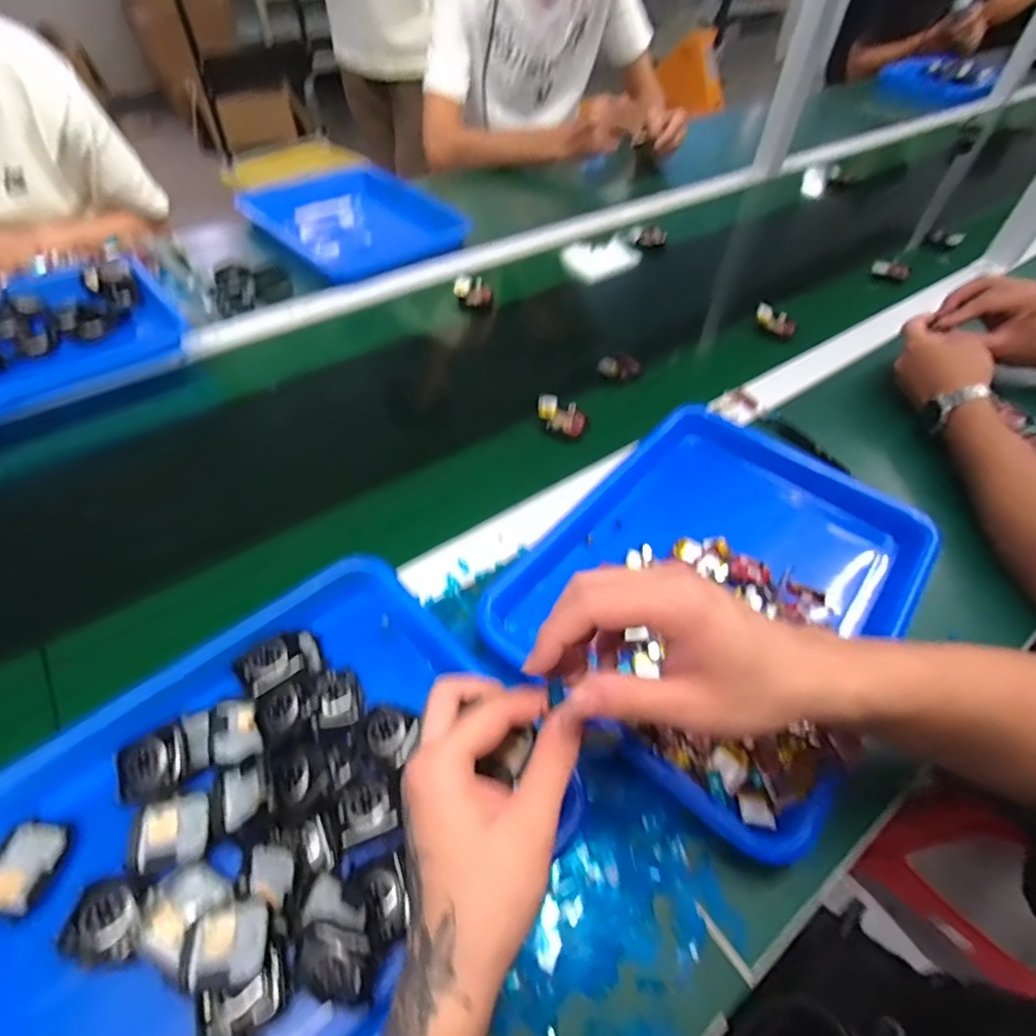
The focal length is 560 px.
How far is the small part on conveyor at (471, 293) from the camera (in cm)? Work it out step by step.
Edges: (452, 293), (493, 293)
Physical size ~ 5.5 cm
Size in pixels = 493 - 452 = 41 px
Depth = focal length * physical size / size in pixels = 560 * 5.5 / 41 = 75.1 cm
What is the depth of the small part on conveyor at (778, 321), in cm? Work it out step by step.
Edges: (755, 312), (795, 333)
Physical size ~ 5.9 cm
Size in pixels = sqrt((795 - 755)**2 + (333 - 312)**2) = 45 px
Depth = focal length * physical size / size in pixels = 560 * 5.9 / 45 = 73.4 cm
